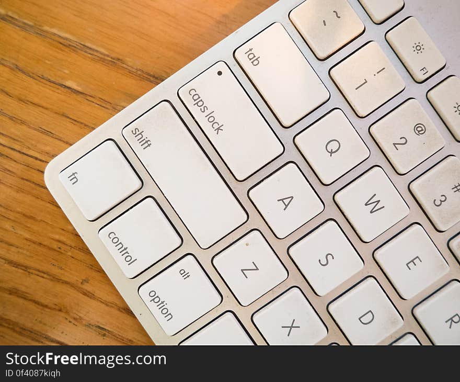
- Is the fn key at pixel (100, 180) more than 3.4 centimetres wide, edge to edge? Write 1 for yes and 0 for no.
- 0
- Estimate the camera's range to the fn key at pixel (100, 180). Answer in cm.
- 16.6 centimetres or so.
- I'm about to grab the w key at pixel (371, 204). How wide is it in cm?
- That'd be about 1.6 centimetres.
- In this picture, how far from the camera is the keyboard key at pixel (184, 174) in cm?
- It's about 16.5 centimetres away.
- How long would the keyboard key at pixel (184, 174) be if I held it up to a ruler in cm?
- I make the keyboard key at pixel (184, 174) about 4.0 centimetres.
